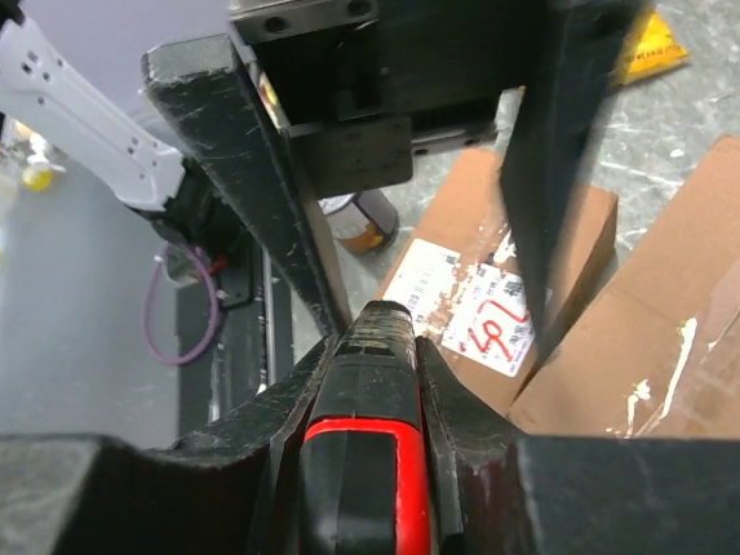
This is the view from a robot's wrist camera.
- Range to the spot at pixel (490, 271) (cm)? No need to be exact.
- 41 centimetres
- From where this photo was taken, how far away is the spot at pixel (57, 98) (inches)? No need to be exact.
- 16 inches
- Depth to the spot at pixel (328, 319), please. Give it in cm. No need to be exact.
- 16 centimetres
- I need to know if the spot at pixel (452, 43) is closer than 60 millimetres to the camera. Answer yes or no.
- no
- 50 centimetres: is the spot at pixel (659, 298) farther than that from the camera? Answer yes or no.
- no
